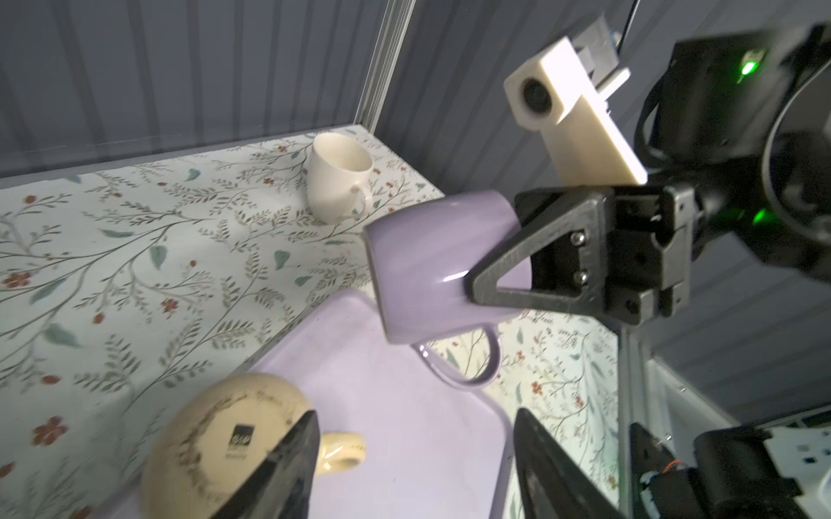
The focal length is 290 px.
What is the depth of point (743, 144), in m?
0.164
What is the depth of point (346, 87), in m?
0.622
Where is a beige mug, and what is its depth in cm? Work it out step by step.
Pixel: (330, 186)
Opposite edges: (307, 177), (369, 179)
Size in pixels = sqrt((369 - 307)**2 + (179 - 177)**2) = 62 px
Physical size ~ 8.2 cm
Depth = focal length * physical size / size in pixels = 290 * 8.2 / 62 = 38.4 cm
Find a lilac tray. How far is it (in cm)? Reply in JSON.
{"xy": [434, 469], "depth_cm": 28.8}
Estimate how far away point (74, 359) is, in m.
0.229
